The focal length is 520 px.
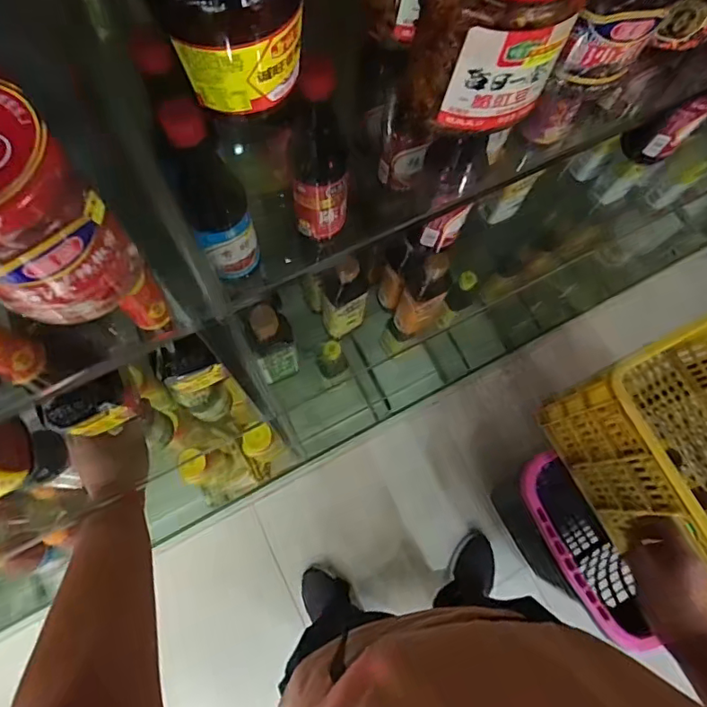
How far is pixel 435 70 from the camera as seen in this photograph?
240 millimetres

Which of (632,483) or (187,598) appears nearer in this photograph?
(632,483)

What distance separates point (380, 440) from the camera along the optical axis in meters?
1.503

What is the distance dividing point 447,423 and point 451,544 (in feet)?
1.077

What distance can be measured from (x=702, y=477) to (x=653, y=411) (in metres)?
0.164

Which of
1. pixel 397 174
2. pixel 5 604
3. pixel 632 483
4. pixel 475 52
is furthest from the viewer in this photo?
pixel 5 604

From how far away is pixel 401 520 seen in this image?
1.499m

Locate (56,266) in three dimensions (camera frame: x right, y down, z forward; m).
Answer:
(-0.110, -0.032, 0.188)

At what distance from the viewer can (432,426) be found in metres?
1.511

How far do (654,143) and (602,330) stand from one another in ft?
3.541

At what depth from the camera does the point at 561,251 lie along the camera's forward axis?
1.091 m

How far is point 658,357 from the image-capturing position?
3.737 ft

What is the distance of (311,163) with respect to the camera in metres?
0.463

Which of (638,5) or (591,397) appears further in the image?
(591,397)

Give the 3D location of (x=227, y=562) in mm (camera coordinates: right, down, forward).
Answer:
(-332, 545, 1420)

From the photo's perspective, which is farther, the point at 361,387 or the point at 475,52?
the point at 361,387

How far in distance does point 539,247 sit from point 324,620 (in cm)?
102.6

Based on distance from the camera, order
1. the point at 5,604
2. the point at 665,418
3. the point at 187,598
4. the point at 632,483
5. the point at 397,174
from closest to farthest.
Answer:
the point at 397,174 < the point at 632,483 < the point at 5,604 < the point at 665,418 < the point at 187,598

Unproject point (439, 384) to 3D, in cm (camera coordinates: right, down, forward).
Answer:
(22.4, 7.7, 136.7)

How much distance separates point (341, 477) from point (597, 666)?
114.6cm

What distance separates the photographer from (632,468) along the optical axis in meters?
0.860

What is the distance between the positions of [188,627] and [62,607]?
40.83 inches

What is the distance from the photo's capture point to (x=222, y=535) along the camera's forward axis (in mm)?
1423
